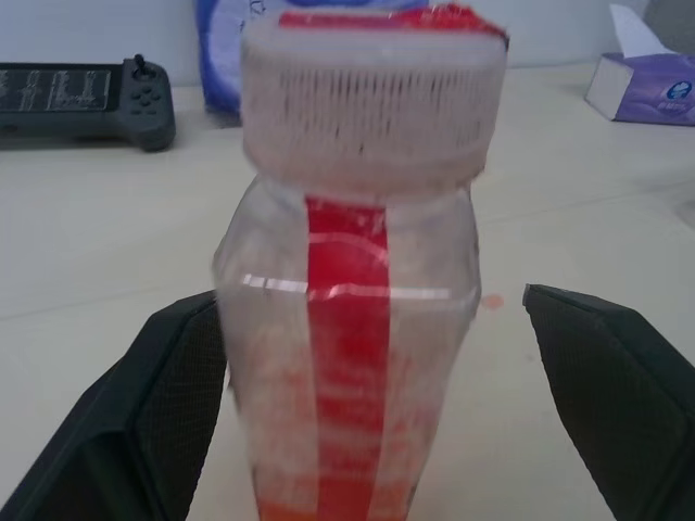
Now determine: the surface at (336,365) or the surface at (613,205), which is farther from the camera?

The farther one is the surface at (613,205).

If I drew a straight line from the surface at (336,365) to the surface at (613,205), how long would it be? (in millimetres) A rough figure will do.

Approximately 364mm.

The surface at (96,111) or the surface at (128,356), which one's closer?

It looks like the surface at (128,356) is nearer.

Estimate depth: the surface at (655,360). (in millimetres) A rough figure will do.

Maybe 65mm.

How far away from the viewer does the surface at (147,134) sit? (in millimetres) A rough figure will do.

It's roughly 364mm from the lens.

